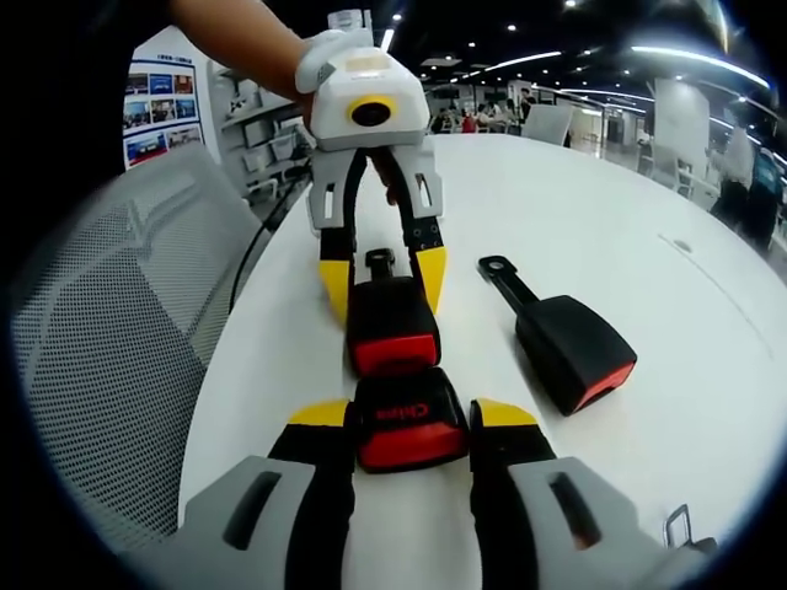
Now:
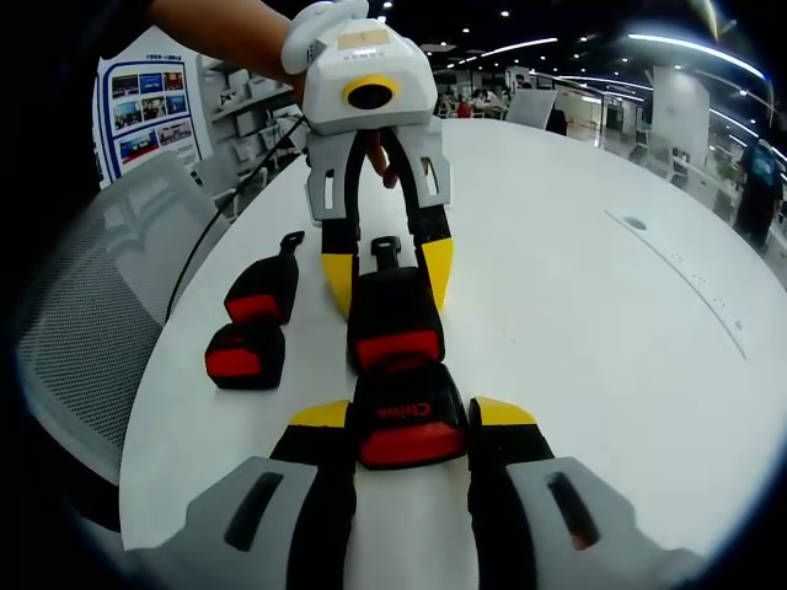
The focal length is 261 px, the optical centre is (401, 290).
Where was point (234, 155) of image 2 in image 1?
[243, 165]
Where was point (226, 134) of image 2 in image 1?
[235, 143]
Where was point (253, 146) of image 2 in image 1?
[263, 157]
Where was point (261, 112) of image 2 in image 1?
[269, 122]
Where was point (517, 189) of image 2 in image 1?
[585, 214]
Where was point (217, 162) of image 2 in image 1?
[226, 171]
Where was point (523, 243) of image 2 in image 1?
[620, 271]
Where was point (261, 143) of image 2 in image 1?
[270, 153]
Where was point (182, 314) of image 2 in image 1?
[244, 352]
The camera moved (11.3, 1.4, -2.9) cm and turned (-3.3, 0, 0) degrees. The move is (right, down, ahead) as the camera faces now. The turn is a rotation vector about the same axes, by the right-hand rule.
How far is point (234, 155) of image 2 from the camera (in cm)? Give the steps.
Same point in image 1: (243, 165)
Lens distortion: too large to triangulate
Estimated depth ≈ 206.7 cm
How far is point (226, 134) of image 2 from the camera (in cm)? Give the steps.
Same point in image 1: (235, 143)
Lens distortion: too large to triangulate
Estimated depth ≈ 191.1 cm
